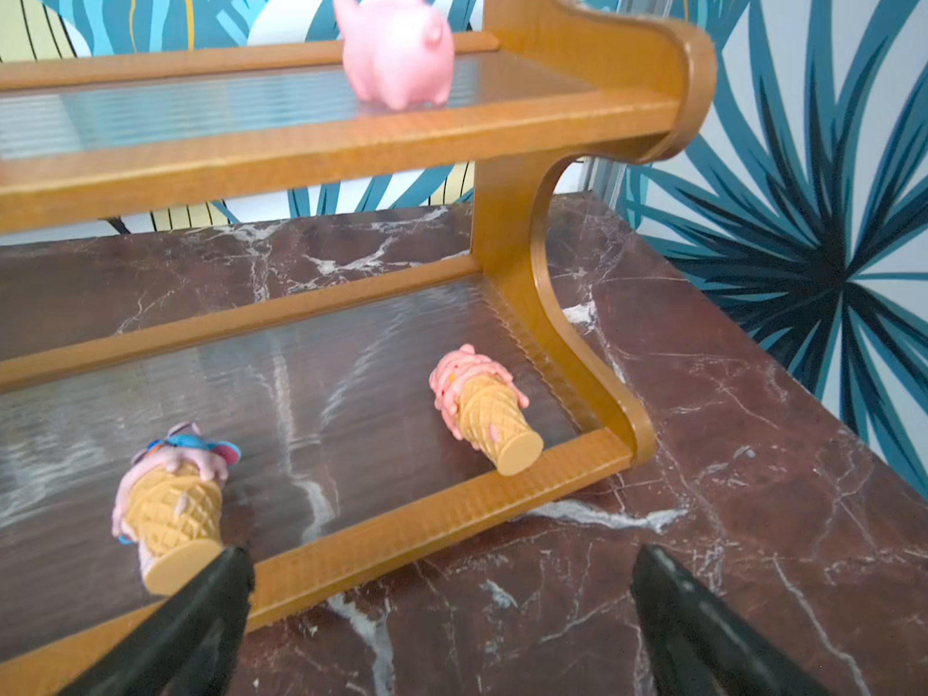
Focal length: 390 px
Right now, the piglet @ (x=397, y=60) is 0.14 m from the gripper tips.
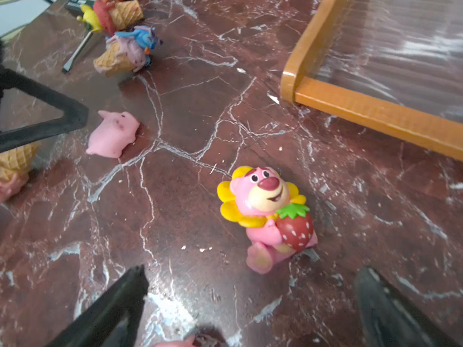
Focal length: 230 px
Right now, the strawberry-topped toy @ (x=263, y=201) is 0.05 m from the gripper tips.
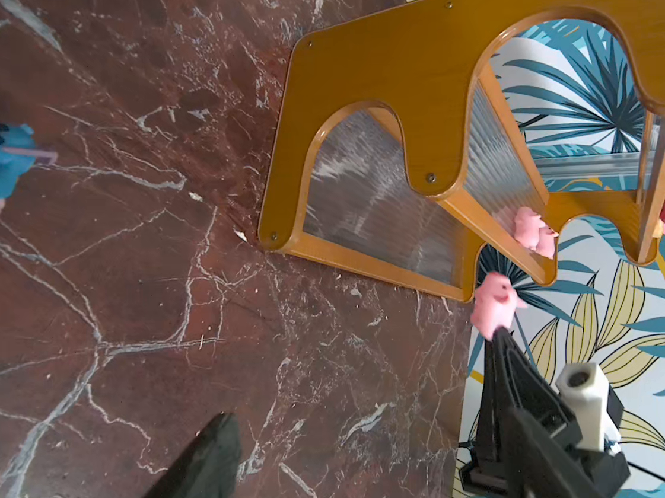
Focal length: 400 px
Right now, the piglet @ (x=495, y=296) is 0.23 m from the gripper tips.
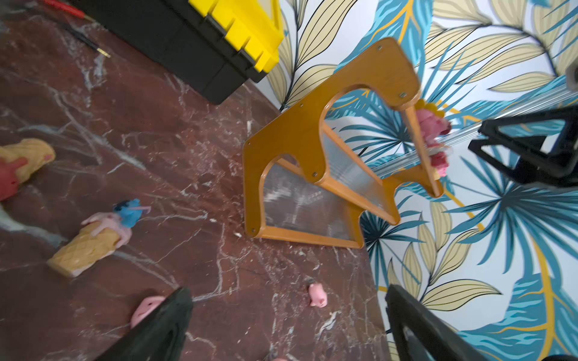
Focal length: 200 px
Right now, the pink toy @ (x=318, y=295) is 0.37 m from the gripper tips.
